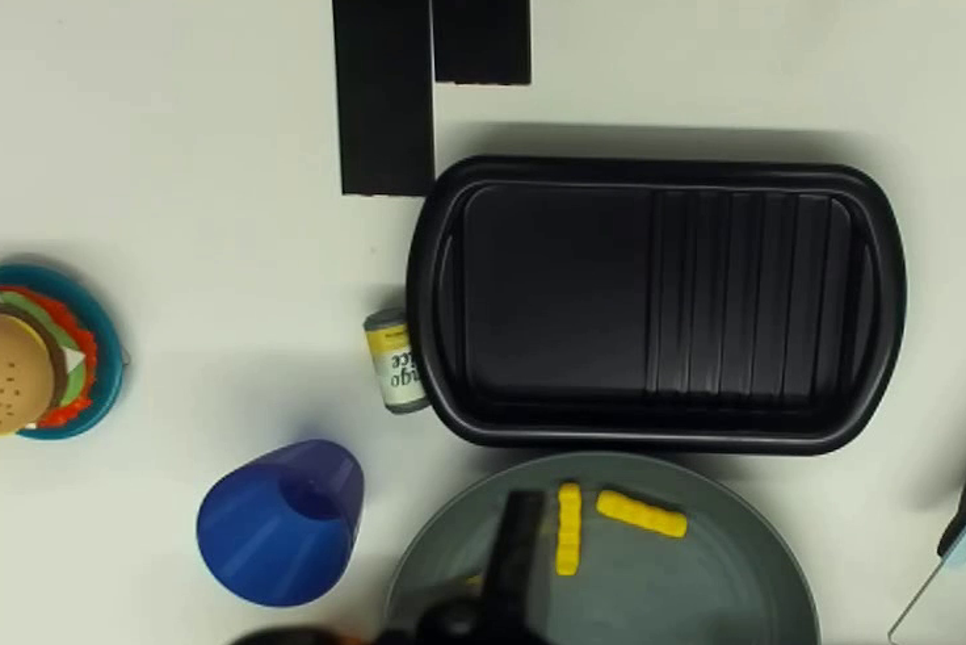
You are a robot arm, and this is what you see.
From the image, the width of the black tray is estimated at 15 cm.
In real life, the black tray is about 26 cm long.
